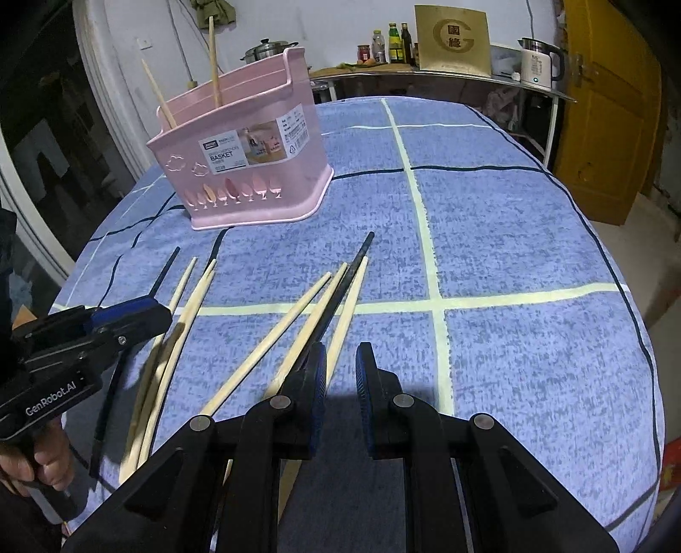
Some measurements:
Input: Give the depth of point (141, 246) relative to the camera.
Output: I'd estimate 249 mm.
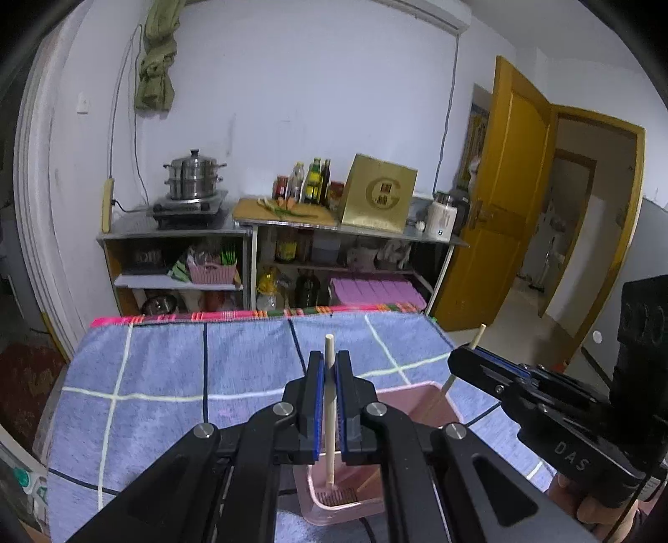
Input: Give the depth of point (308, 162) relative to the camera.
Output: I'd estimate 1310 mm.
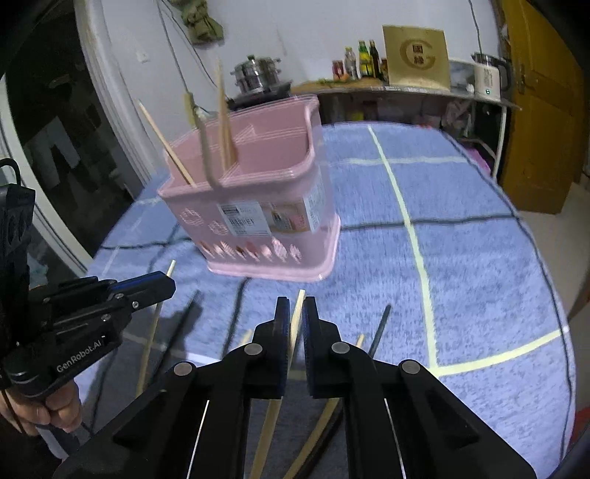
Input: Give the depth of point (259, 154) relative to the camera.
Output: I'd estimate 177 mm.
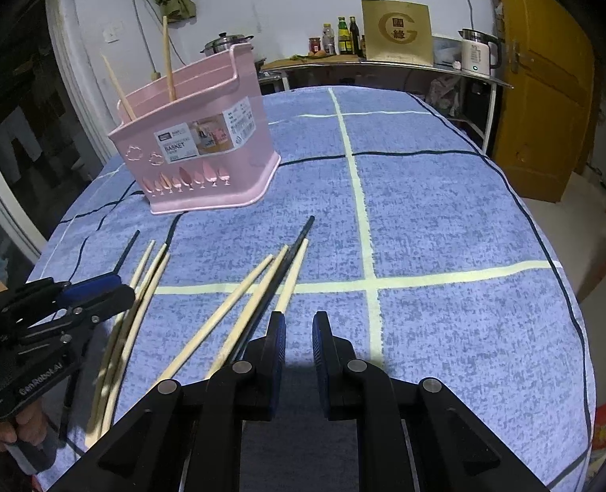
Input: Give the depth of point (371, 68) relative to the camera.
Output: I'd estimate 1076 mm.
